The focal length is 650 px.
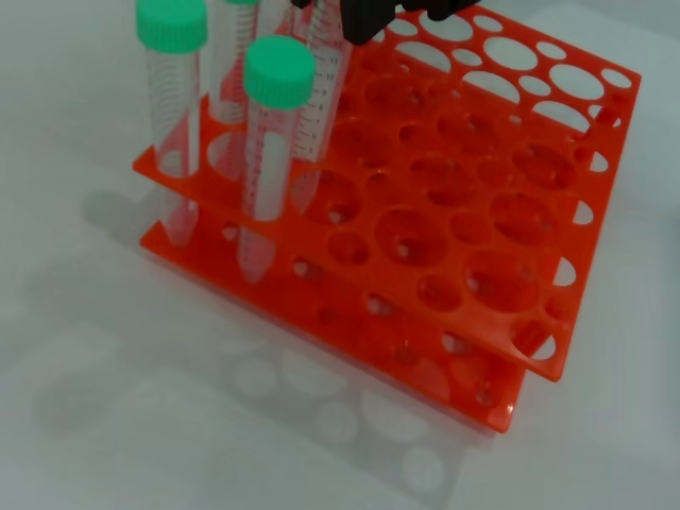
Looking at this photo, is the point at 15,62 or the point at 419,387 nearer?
the point at 419,387

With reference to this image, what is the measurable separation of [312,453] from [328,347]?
0.04m

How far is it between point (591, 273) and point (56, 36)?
0.30 metres

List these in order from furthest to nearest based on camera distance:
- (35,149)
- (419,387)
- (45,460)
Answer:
(35,149)
(419,387)
(45,460)

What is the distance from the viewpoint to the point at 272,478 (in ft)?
0.75

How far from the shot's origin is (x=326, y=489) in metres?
0.23

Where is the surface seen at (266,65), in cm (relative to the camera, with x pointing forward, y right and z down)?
(18.2, -1.9, -5.4)

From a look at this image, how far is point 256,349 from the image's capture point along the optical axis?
25.9cm

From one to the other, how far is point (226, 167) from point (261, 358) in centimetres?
7.6

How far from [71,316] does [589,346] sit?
22.2 cm

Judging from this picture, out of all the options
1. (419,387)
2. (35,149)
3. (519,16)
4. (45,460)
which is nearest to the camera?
(45,460)

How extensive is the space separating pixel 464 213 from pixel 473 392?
0.07 metres

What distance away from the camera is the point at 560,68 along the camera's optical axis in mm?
428

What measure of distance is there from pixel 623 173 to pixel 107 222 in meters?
0.28

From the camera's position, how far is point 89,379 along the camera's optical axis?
0.781ft

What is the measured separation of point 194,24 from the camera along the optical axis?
189mm

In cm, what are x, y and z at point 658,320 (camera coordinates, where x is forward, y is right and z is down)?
(31.5, 15.6, 3.0)

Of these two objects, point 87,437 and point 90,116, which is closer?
point 87,437

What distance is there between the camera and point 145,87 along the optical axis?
1.104ft

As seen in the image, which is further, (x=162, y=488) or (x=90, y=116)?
(x=90, y=116)

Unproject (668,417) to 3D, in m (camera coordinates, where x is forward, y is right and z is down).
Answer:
(0.283, 0.145, 0.069)

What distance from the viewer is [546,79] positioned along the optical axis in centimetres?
32.2

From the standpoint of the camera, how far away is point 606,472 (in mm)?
260
